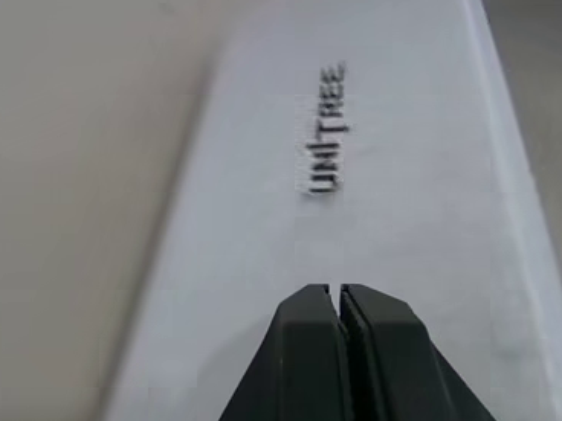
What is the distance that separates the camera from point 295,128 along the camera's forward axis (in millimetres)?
145

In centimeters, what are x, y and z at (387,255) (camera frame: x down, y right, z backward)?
(0.8, 2.0, -11.1)

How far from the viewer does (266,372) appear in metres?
0.07

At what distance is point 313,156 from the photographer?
0.14 metres

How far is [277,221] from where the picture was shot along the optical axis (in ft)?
0.41

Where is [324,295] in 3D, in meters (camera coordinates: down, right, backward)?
(0.012, 0.006, -0.085)

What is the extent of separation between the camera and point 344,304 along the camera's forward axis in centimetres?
8.5

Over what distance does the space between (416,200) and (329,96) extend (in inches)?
1.70

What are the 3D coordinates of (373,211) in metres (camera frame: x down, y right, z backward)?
(0.000, 0.018, -0.120)

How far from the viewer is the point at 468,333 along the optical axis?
9.5cm

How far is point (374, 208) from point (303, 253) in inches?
0.70

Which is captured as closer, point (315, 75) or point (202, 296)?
point (202, 296)

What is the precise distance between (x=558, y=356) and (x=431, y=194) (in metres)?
0.04

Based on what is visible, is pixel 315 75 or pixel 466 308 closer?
pixel 466 308

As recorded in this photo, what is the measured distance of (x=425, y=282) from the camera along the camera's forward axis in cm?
10.4

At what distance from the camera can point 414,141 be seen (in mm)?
133

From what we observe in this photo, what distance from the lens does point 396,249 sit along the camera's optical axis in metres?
0.11

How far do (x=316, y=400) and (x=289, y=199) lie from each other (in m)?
0.07

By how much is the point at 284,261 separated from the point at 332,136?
3.8 cm
